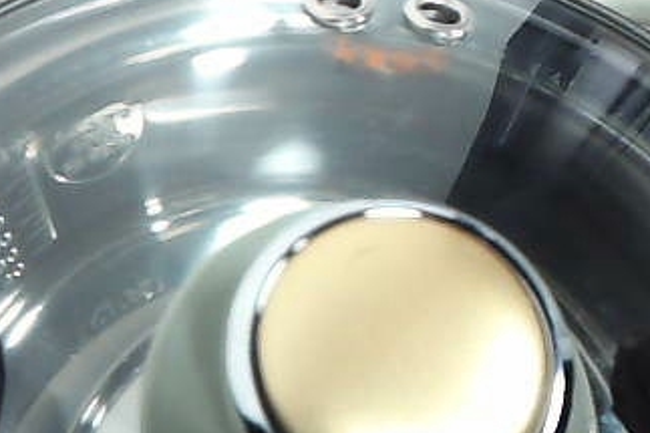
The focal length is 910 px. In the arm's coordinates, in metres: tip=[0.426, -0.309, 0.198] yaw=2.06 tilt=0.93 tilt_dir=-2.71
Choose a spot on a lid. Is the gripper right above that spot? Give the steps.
Lid: at (159, 160)
Going straight down, the gripper lands at: (313, 364)
Gap right in the picture ≈ -0.034 m
Gap up in the picture ≈ 0.079 m
Picture right, in the arm's axes = (cos(yaw), sin(yaw)) = (cos(2.06), sin(2.06)) = (-0.470, 0.883)
Picture up, in the arm's axes = (-sin(yaw), cos(yaw)) = (-0.883, -0.470)
Move = gap right * picture right + gap up * picture up = -0.034 * (-0.470, 0.883) + 0.079 * (-0.883, -0.470) = (-0.054, -0.067) m
Target = tip + move = (0.426, -0.309) + (-0.054, -0.067) = (0.372, -0.376) m
Distance to move = sqrt((-0.054)^2 + (-0.067)^2) = 0.086 m
Lined up (within 0.02 m)? 0.086 >= 0.02, so no
